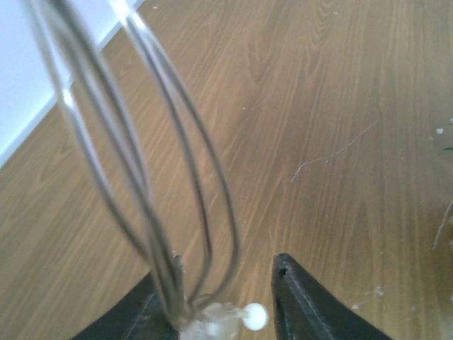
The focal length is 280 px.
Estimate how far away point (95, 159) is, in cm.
29.5
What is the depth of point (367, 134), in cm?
27.1
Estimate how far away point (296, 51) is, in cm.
34.9
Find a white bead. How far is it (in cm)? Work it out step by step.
Pixel: (254, 316)
Edges: (241, 316), (267, 316)
Size in pixels = 267 - 241 = 26 px
Real size ≈ 1.9 cm
Distance from the camera = focal length · real size / size in pixels = 280 · 1.9 / 26 = 20.5 cm
